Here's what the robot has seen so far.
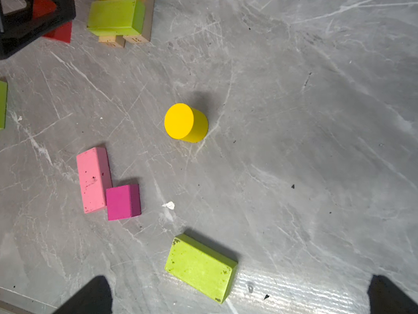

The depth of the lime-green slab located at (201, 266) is twenty-three centimetres.
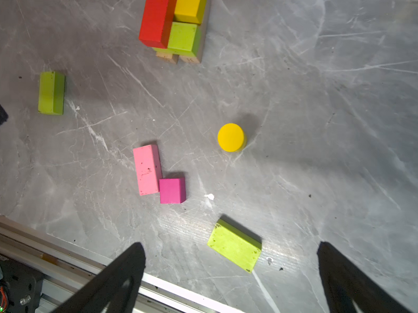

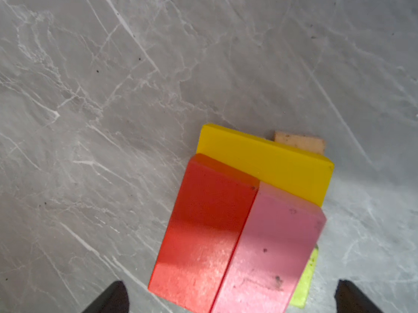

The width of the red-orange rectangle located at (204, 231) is three centimetres.
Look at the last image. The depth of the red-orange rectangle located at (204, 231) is ten centimetres.
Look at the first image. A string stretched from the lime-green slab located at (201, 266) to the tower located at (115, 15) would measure twenty-four centimetres.
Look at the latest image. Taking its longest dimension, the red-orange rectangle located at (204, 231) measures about six centimetres.
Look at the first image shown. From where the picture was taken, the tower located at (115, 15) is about twenty-seven centimetres away.
